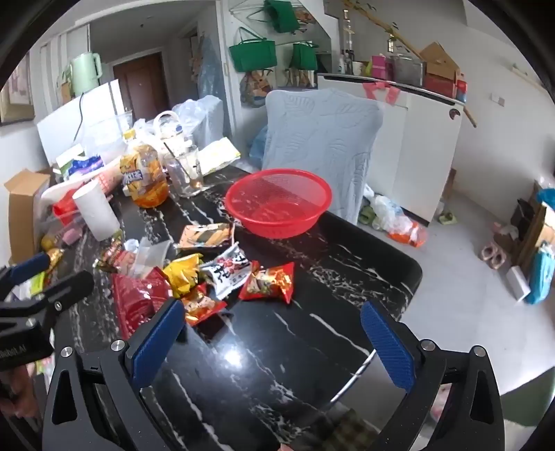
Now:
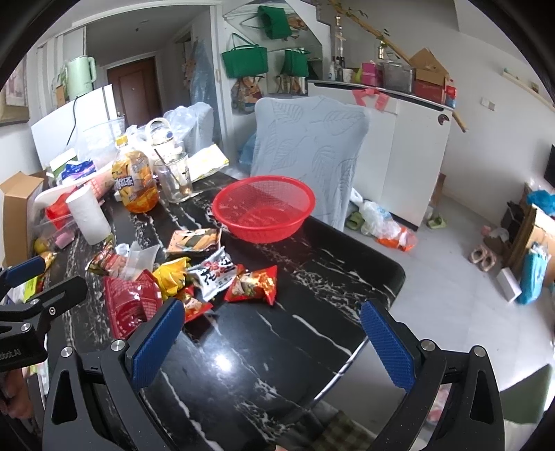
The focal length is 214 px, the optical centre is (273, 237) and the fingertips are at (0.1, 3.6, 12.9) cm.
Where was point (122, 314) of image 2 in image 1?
[132, 314]
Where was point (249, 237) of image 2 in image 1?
[264, 232]
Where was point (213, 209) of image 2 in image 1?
[226, 203]
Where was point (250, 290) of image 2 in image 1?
[267, 288]
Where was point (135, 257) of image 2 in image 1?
[145, 253]
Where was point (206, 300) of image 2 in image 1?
[220, 298]
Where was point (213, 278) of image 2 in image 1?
[227, 275]
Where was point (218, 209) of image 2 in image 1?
[230, 203]
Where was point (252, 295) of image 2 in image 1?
[268, 293]
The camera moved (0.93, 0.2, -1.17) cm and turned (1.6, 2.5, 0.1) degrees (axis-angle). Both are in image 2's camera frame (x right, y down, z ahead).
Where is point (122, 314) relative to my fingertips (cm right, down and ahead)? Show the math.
Match in image 1: (132, 314)
Lens distortion: too large to triangulate
Estimated depth ~ 21.8 cm
Right of the camera ~ -19.8 cm
Down from the camera ~ 10.3 cm
From the fingertips = (right, down, depth) - fingertips = (-19.8, 10.3, 21.8) - (0.1, 3.6, 12.9) = (-19.9, 6.7, 8.9) cm
Would closing now pinch that exact spot? no
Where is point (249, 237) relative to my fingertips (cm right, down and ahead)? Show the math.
Match in image 1: (264, 232)
Lens distortion: small
Corrected for the turn = (264, 232) rotated by (-1.6, -2.5, -0.1) degrees = (255, 238)
Disparity in x = 255 - 249 = 6 px, too small to triangulate
Estimated depth ~ 33.9 cm
Right of the camera = (x - centre x) * depth / focal length = (249 - 273) * 33.9 / 214 = -3.8 cm
Down from the camera = (y - centre y) * depth / focal length = (237 - 237) * 33.9 / 214 = 0.0 cm
From the fingertips = (right, down, depth) - fingertips = (-3.8, 0.0, 33.9) - (0.1, 3.6, 12.9) = (-3.9, -3.6, 21.0) cm
Would closing now pinch that exact spot? no
